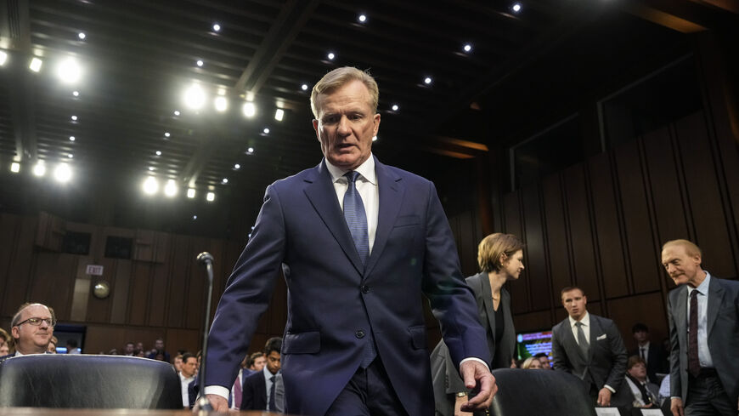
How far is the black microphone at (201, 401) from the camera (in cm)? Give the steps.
Edges: (204, 251), (203, 415)
Actual span across the line of sight ≈ 33.1 cm
Span in pixels = √((204 − 203)² + (415 − 251)²) = 164 px
Focal length ≈ 580 px
Depth = focal length × actual span / span in pixels = 580 × 33.1 / 164 = 117.1 cm
